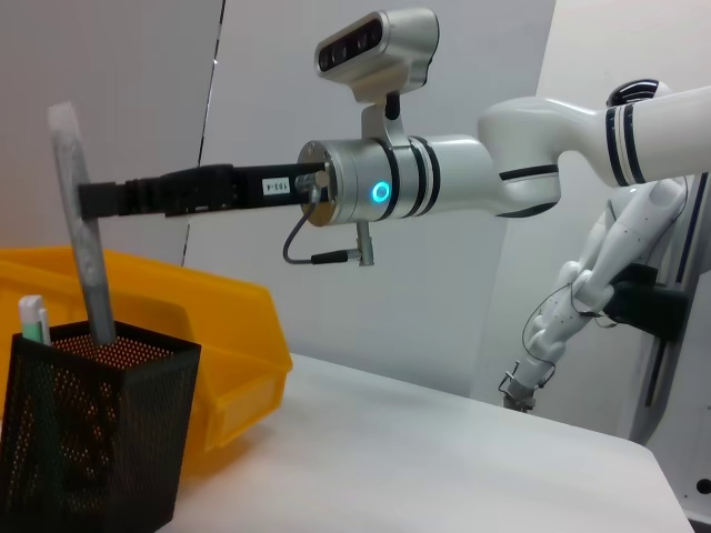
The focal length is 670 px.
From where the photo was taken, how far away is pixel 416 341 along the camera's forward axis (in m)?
0.841

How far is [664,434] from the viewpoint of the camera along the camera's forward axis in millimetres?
1866

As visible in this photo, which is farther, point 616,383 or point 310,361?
point 616,383

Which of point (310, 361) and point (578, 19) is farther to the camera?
point (578, 19)

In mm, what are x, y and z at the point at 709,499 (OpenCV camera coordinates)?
(972, 621, 1838)

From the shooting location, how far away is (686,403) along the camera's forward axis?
6.029 ft

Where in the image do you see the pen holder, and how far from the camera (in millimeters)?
(94, 429), 342 millimeters

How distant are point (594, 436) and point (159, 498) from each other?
0.506 meters

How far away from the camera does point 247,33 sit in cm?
84.0

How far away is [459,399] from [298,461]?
0.296 meters

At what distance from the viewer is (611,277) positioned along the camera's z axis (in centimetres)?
178.3

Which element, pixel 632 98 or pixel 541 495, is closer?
pixel 541 495

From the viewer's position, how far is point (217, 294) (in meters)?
0.575

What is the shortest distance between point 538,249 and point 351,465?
79.19 inches

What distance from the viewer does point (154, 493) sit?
38.7 cm

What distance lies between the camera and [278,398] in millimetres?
554

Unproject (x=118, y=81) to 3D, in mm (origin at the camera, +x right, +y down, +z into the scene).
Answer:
(-288, -236, 857)

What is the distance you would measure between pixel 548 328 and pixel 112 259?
1472 mm
